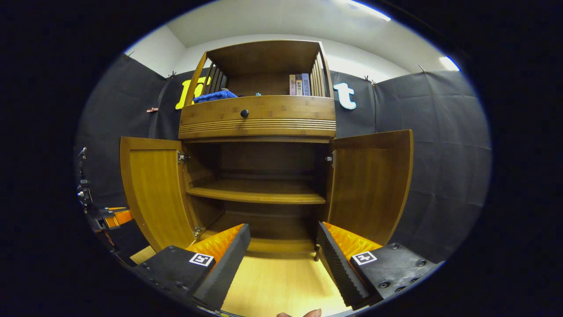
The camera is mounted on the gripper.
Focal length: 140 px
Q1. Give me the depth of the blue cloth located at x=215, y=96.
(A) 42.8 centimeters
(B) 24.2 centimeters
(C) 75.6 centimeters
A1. A

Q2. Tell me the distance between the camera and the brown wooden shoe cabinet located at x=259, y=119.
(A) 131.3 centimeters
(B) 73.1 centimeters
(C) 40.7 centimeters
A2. C

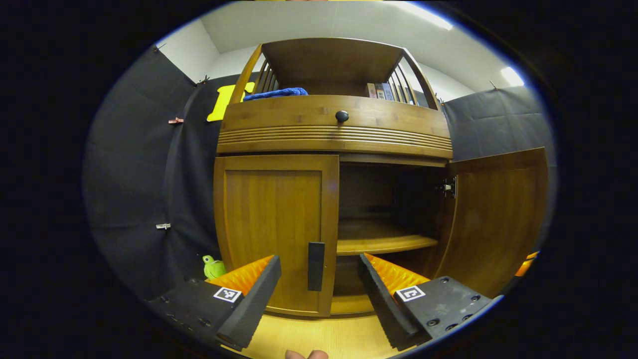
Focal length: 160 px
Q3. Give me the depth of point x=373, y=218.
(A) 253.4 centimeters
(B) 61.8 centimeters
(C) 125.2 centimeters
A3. B

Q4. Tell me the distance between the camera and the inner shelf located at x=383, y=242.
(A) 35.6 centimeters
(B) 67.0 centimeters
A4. A

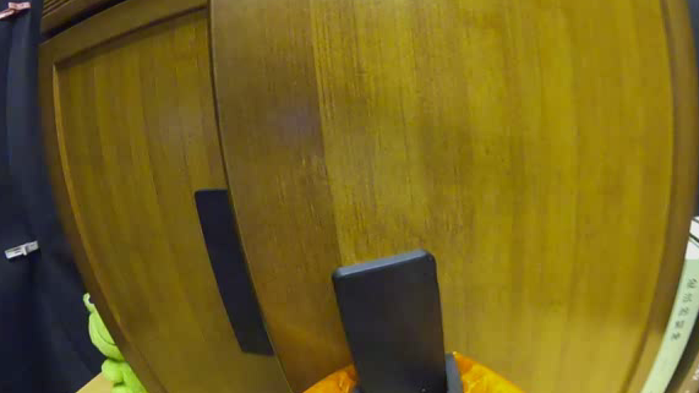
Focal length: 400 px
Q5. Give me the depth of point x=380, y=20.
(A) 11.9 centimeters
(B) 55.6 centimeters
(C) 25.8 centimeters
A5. A

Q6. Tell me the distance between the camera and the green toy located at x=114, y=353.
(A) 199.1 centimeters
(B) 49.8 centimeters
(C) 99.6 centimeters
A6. B

